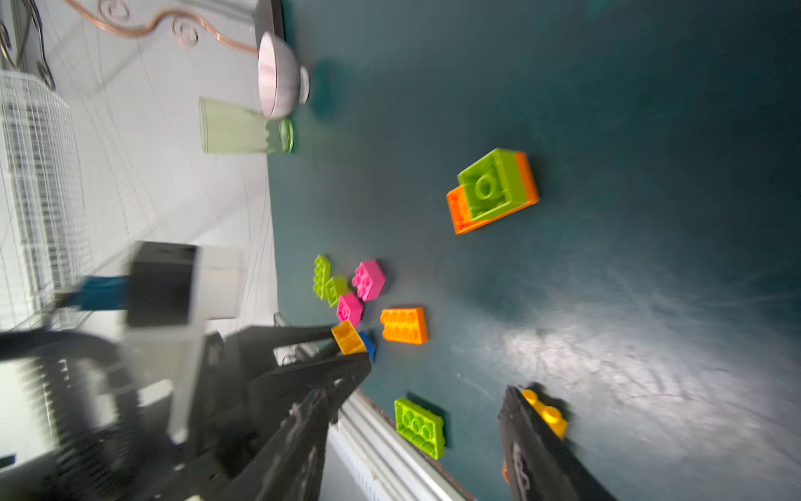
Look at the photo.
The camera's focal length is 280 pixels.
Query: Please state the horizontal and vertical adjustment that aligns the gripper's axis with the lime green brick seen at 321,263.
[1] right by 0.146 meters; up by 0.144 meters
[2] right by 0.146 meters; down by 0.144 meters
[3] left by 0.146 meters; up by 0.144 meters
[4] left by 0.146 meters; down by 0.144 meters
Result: [4] left by 0.146 meters; down by 0.144 meters
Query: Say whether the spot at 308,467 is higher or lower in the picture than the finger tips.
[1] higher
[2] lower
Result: [2] lower
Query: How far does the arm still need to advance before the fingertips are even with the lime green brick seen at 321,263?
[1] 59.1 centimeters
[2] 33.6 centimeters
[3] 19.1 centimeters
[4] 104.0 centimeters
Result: [2] 33.6 centimeters
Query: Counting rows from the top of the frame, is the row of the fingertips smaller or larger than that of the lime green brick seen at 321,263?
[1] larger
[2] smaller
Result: [1] larger
